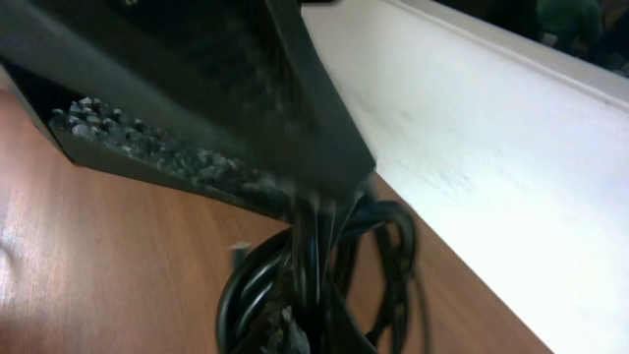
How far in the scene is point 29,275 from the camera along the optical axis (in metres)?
0.44

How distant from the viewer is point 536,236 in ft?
1.72

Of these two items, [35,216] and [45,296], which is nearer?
[45,296]

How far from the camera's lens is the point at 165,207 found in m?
0.58

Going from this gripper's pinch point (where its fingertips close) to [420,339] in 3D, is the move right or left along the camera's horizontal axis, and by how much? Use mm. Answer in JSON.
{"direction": "right", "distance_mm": 169}

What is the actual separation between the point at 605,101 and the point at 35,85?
584 millimetres

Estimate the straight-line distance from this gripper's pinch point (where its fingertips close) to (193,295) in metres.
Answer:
0.44

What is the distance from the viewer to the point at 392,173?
77.9 cm

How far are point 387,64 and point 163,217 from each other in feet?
1.89

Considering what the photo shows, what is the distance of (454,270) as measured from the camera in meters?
0.62

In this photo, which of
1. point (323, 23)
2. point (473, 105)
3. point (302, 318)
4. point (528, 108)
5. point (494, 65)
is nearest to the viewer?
point (302, 318)

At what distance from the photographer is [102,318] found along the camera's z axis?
41.5 centimetres

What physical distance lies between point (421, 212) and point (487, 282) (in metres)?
0.19

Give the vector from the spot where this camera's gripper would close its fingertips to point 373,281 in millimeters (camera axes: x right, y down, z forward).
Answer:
(109, 152, 465)

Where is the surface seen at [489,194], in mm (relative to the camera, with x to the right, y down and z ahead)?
(325, 34, 580)

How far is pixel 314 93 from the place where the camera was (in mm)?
78

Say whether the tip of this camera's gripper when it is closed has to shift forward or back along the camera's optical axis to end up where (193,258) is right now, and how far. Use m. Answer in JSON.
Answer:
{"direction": "forward", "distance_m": 0.421}

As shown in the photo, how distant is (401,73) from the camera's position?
2.324 ft

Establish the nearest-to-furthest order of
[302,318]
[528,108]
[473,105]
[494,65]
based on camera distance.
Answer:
[302,318], [528,108], [494,65], [473,105]

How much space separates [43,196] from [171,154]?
24.74 inches

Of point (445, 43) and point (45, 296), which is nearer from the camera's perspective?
point (45, 296)

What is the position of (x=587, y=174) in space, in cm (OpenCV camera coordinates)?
(39.5, -0.1, 45.4)

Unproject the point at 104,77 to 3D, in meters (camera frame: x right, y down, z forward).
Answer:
(-0.039, -0.019, 0.060)

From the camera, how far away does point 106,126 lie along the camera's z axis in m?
0.08

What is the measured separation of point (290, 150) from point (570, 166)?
1.827 feet

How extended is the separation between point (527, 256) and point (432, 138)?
274 mm

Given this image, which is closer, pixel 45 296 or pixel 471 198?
pixel 45 296
